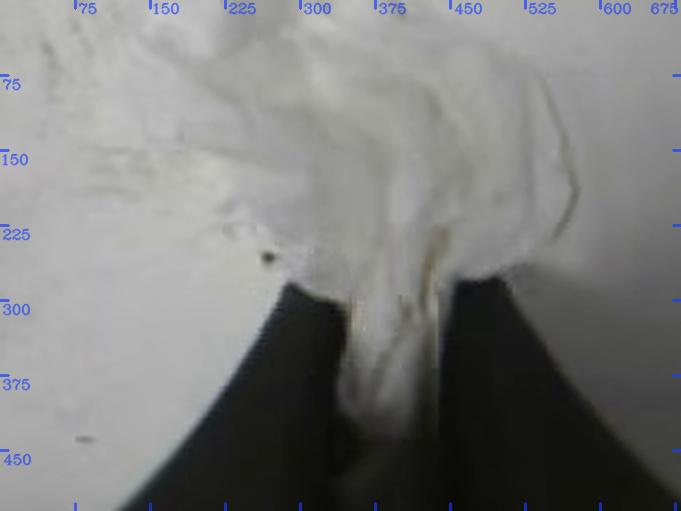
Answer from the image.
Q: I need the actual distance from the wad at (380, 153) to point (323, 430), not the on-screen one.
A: 2.9 cm
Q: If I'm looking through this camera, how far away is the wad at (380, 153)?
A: 11.0 cm
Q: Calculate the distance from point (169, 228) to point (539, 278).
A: 3.9 cm
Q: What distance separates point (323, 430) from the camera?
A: 9.6 cm
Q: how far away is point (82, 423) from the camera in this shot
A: 12.2 cm
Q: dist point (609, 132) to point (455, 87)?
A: 1.6 cm
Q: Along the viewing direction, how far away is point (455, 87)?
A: 11.0 cm
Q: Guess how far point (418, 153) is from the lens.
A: 10.9 cm
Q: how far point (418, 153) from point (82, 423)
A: 4.6 cm
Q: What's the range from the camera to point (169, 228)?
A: 11.7 cm
